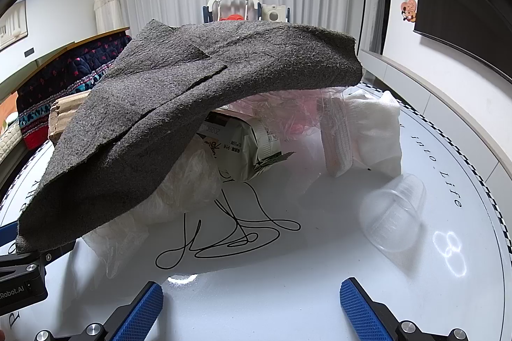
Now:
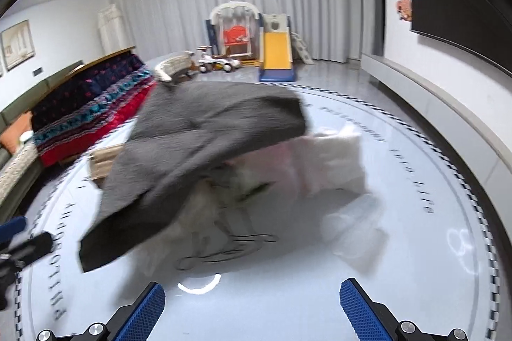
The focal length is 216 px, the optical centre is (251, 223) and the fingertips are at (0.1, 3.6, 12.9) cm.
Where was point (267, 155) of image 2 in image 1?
[291, 113]
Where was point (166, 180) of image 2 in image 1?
[147, 120]
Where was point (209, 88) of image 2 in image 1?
[220, 23]
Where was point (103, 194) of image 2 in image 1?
[54, 151]
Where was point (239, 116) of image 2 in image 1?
[265, 43]
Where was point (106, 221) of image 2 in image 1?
[52, 189]
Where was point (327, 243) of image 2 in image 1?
[365, 233]
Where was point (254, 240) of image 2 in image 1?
[268, 227]
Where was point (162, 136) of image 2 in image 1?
[149, 71]
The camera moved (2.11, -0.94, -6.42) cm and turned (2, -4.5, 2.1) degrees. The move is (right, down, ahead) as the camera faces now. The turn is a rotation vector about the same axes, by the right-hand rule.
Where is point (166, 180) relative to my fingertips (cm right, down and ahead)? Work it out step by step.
Same point in image 1: (147, 120)
Lens distortion: too large to triangulate
Depth ≈ 15.2 cm
Right of the camera ≈ -6.4 cm
Down from the camera ≈ -3.2 cm
Offset = (right, down, depth) - fingertips = (-6.4, -3.2, 15.2) - (0.1, 3.6, 12.9) = (-6.5, -6.8, 2.3) cm
Would closing now pinch that exact spot? no
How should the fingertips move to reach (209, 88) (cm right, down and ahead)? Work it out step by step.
Same point in image 1: (220, 23)
Lens distortion: too large to triangulate
Depth ≈ 16.9 cm
Right of the camera ≈ -3.9 cm
Down from the camera ≈ -12.5 cm
Offset = (right, down, depth) - fingertips = (-3.9, -12.5, 16.9) - (0.1, 3.6, 12.9) = (-4.0, -16.1, 4.0) cm
Would closing now pinch that exact spot? no
